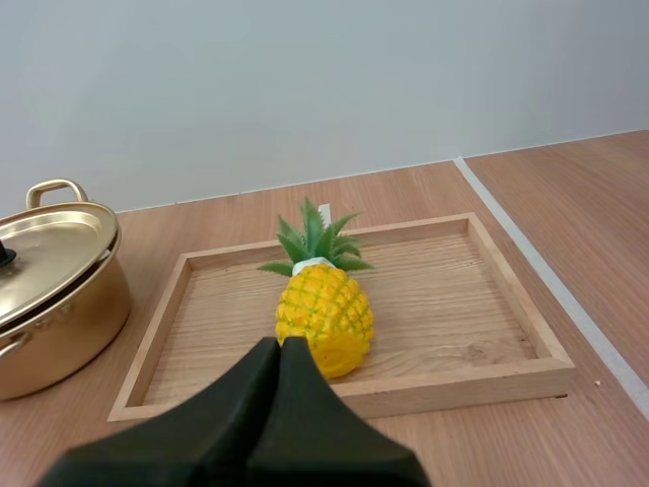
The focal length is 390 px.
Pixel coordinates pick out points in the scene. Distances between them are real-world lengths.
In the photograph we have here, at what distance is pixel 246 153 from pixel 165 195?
4.68 inches

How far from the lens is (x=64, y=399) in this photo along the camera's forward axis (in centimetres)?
27.1

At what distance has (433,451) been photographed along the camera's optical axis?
20.5 cm

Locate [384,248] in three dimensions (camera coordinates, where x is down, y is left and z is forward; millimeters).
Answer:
(1, -50, 339)

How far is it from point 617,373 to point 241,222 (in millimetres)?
345

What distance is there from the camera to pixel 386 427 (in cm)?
22.0

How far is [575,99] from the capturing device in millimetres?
433

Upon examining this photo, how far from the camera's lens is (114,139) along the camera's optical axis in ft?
1.429

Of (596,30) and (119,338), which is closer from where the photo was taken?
(119,338)

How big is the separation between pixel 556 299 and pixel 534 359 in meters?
0.080

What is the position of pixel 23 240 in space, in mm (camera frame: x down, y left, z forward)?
(-5, 244, 313)

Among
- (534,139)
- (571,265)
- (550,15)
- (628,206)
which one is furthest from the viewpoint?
(534,139)

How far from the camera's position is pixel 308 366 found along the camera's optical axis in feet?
0.312

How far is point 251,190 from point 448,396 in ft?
1.140

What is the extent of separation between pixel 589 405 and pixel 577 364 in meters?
0.027

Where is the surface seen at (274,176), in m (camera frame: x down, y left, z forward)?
(-0.086, 0.063, 0.475)

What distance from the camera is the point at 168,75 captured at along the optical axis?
1.300ft

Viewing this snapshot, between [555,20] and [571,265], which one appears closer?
[571,265]

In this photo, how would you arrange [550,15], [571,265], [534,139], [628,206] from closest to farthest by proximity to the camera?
[571,265], [628,206], [550,15], [534,139]

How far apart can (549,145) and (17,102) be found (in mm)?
589

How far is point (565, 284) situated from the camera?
0.938 ft

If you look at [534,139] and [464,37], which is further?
[534,139]

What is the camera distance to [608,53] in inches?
15.90
